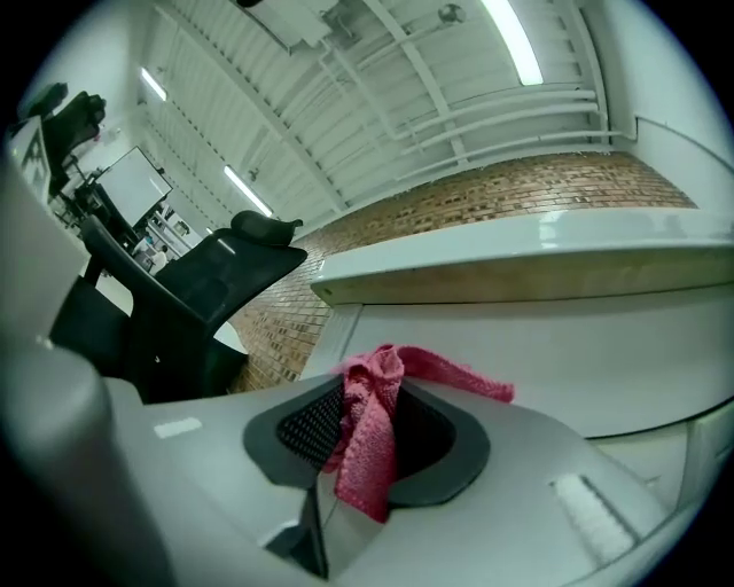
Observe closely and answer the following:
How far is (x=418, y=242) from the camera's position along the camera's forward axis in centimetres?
14.0

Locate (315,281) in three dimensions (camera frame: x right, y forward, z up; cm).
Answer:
(-6.3, 20.1, 1.0)

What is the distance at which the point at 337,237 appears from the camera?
1.895 m

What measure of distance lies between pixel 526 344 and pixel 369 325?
0.133 m

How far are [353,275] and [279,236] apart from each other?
2.082 feet

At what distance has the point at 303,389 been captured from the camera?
3.00 inches

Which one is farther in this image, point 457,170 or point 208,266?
point 457,170

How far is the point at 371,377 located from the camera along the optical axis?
92 mm

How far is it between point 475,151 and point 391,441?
2112mm

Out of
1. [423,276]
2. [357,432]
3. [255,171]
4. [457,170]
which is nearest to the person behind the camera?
[357,432]

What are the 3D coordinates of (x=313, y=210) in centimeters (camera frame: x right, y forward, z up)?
(-97.1, 279.8, 138.9)

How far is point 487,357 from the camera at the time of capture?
0.097 meters

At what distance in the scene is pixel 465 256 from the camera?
0.104 m

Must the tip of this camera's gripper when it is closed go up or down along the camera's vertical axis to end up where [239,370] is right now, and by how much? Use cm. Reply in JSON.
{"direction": "down", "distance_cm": 68.9}

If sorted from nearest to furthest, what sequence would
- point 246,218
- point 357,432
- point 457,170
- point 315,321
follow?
point 357,432 → point 246,218 → point 315,321 → point 457,170

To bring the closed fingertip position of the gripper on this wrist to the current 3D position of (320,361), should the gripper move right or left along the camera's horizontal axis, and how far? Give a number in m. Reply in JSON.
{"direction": "left", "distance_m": 0.045}

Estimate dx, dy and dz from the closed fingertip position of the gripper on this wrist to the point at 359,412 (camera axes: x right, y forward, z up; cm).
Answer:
(0.2, -2.2, -1.5)

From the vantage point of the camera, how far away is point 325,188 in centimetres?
231.0

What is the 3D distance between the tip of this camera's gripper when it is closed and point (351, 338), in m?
0.068

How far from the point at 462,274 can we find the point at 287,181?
3.223m

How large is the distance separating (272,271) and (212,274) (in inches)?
8.82

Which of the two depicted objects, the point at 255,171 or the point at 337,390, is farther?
the point at 255,171

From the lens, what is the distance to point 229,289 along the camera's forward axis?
1.485ft

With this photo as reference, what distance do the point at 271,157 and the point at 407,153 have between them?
2.045 meters

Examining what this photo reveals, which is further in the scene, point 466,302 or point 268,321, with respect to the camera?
point 268,321

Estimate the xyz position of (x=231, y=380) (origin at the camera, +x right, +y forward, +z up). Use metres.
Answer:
(-1.257, 1.227, -0.821)

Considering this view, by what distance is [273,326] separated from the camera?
1.422 m
